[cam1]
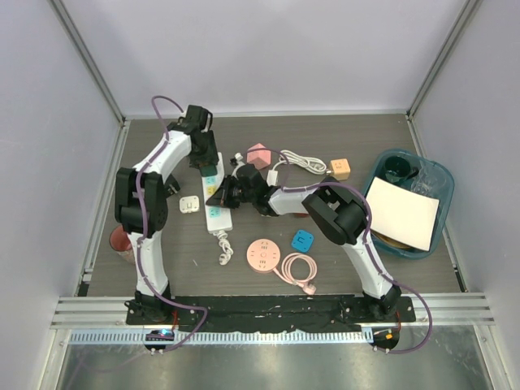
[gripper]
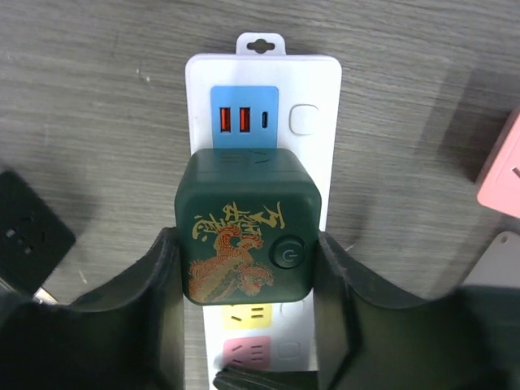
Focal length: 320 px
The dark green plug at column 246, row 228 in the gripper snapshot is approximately 5.4 centimeters in width.
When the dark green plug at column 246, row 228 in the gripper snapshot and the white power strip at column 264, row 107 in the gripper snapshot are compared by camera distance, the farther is the white power strip.
